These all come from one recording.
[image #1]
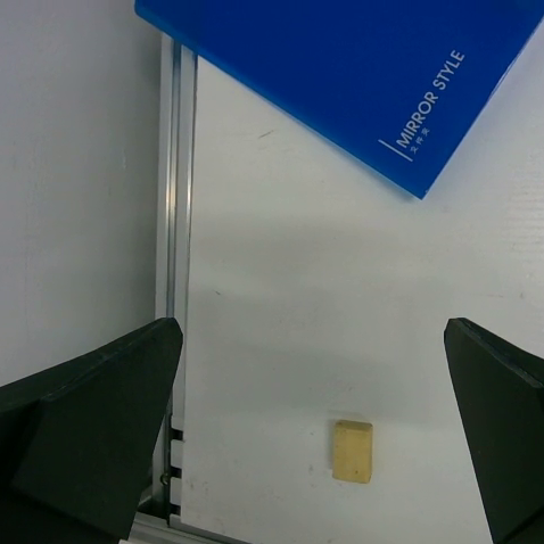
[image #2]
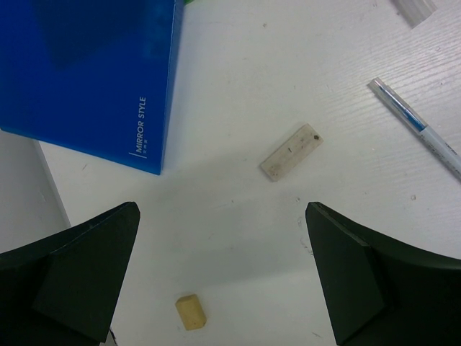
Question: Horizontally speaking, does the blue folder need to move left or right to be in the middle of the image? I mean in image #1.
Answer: Left.

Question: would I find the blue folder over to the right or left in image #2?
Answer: Left.

